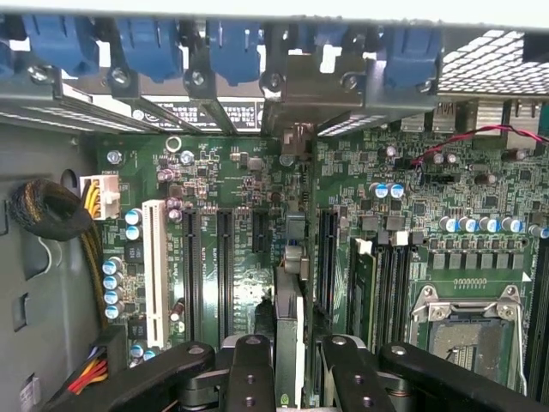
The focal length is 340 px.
So how far away from us is pixel (178, 397) in this picture, in millimeters? Format: JSON
Answer: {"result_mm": 90}
Farther one, pixel (123, 334) or pixel (246, 354)? Format: JSON
Answer: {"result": "pixel (123, 334)"}
please estimate depth for pixel (485, 154)
Report lengths in millimeters. Format: JSON
Answer: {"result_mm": 206}
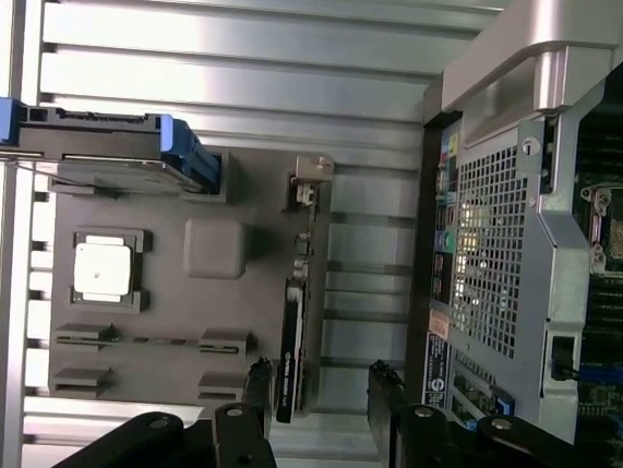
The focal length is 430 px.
So how far away from us is pixel (47, 69) in this picture, in millimeters? Format: JSON
Answer: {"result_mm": 344}
Farther one, pixel (141, 146) or pixel (230, 109)? Format: JSON
Answer: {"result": "pixel (230, 109)"}
please estimate depth for pixel (346, 0)
Report lengths in millimeters. Format: JSON
Answer: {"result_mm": 355}
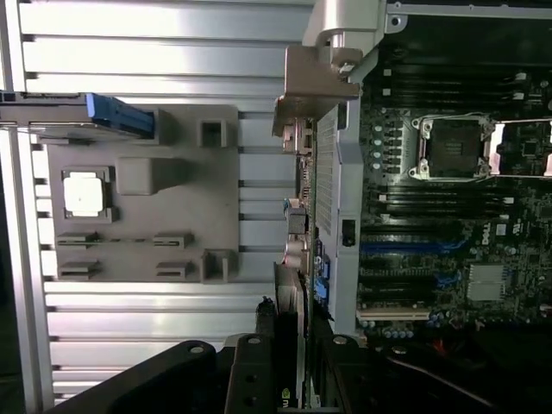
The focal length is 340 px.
So how far away from us is pixel (267, 360) in this picture, in millimeters? Format: JSON
Answer: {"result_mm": 93}
Farther one, pixel (126, 382) or pixel (124, 221)? Format: JSON
Answer: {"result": "pixel (124, 221)"}
please estimate depth for pixel (323, 177)
Report lengths in millimeters. Format: JSON
Answer: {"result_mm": 305}
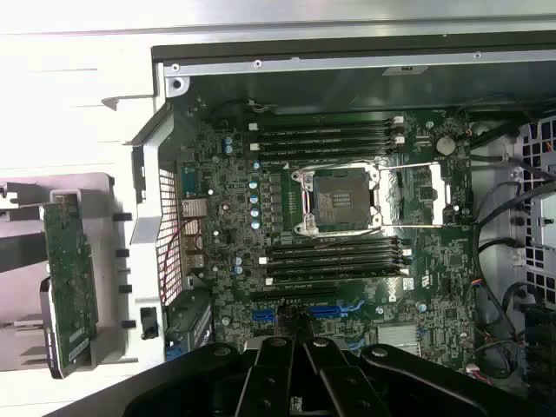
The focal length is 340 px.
So how far away from us is pixel (402, 177) in this picture, in millimeters? Format: JSON
Answer: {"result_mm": 362}
Farther one, pixel (459, 385) or pixel (264, 316)? Format: JSON
Answer: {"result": "pixel (264, 316)"}
please estimate depth for pixel (469, 248)
Report lengths in millimeters. Format: JSON
Answer: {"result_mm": 369}
